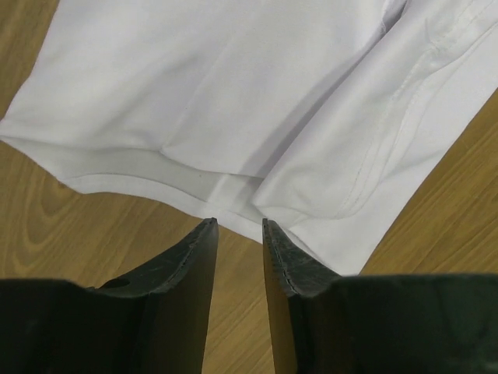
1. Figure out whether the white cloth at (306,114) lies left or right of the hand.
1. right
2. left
1
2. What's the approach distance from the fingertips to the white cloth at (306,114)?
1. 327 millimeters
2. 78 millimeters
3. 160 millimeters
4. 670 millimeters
2
